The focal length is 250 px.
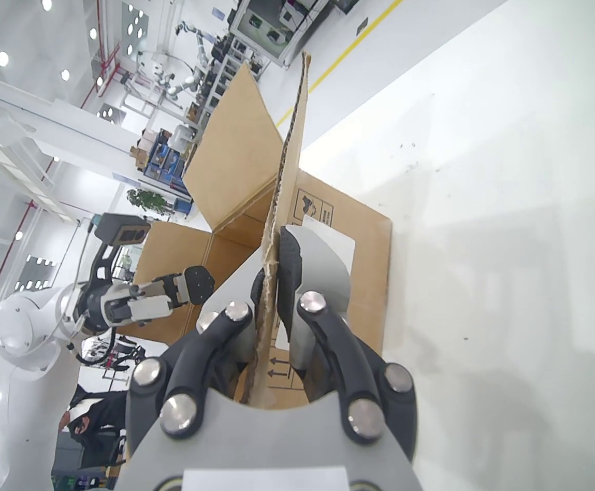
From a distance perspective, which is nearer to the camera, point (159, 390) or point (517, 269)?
point (159, 390)

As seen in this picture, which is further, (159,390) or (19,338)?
(19,338)

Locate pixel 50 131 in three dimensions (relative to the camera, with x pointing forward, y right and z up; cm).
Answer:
(376.5, -436.3, 201.7)

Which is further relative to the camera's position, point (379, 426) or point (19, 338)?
point (19, 338)

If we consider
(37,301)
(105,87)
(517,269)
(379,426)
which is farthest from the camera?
(105,87)

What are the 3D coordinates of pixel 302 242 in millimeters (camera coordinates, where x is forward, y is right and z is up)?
(107, 1, 1)

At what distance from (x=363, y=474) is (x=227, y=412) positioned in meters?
0.032

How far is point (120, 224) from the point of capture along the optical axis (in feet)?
0.938

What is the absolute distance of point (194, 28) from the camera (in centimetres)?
420.1

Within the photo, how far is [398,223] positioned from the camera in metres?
0.315

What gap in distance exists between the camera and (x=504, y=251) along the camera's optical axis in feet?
0.703

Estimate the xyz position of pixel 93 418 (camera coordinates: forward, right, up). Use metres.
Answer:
(1.659, -1.546, -1.320)

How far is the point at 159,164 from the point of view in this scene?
4.577m

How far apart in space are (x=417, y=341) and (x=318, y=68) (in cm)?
241.5

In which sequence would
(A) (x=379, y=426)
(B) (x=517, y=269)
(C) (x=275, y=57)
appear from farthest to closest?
(C) (x=275, y=57) → (B) (x=517, y=269) → (A) (x=379, y=426)

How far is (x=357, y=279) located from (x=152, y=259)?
296 millimetres

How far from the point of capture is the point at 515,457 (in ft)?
0.536

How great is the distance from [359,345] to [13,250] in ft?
24.339

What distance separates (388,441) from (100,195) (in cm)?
698.1

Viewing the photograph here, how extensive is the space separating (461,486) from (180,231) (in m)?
0.424

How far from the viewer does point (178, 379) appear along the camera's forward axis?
2.34 inches

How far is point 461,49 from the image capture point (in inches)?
12.02

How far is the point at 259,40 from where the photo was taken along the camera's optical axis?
2.779 meters
